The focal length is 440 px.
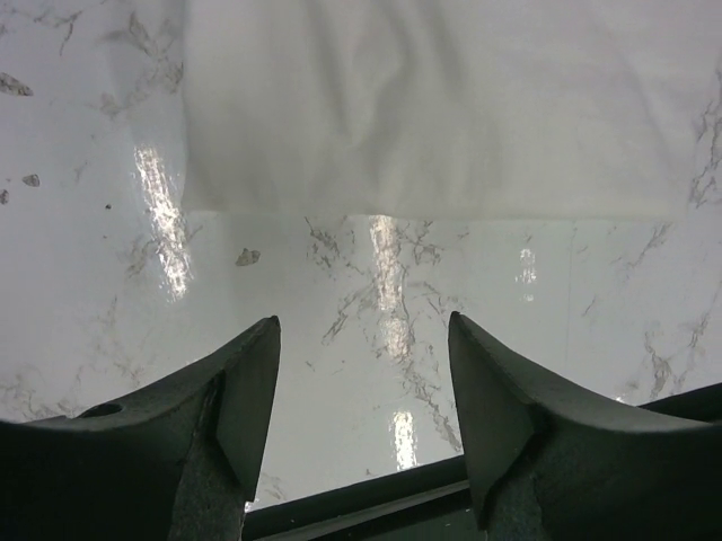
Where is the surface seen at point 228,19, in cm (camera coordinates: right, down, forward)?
(-5.2, -9.4, 16.3)

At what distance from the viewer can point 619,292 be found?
0.837 ft

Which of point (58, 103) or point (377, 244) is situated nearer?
point (58, 103)

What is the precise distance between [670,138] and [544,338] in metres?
0.125

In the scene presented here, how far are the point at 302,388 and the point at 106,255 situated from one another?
108mm

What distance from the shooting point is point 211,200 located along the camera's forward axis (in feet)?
0.611

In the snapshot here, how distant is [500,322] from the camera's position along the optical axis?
9.46 inches

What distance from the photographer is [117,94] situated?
16.7 cm

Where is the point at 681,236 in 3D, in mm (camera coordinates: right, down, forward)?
(183, -21, 255)

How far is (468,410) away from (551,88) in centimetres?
15.8

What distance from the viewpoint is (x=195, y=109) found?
17.4cm

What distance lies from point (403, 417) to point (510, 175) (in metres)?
0.139

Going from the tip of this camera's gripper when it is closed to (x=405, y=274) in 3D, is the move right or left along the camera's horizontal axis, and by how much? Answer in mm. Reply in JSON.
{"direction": "right", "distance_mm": 20}

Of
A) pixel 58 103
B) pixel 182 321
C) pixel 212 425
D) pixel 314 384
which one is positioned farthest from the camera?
pixel 314 384

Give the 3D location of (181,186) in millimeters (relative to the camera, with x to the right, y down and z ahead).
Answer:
(-77, -35, 182)

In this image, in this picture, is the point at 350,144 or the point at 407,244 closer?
the point at 350,144

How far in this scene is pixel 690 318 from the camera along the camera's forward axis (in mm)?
276

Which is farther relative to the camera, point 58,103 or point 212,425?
point 58,103

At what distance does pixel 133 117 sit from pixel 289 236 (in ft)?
0.251

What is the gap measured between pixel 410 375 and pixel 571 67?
170 millimetres

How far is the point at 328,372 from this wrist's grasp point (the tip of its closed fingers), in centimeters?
8.2

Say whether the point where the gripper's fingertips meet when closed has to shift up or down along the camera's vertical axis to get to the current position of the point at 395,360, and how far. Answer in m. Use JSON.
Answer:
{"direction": "down", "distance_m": 0.027}

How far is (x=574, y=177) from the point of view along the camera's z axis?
0.220 meters

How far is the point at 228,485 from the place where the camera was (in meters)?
0.095

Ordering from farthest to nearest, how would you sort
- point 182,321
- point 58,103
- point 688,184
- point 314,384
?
point 688,184
point 314,384
point 182,321
point 58,103

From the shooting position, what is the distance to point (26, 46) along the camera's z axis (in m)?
0.156

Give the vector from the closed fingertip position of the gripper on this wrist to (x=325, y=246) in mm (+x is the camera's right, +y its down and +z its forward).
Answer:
(-18, -31, 55)
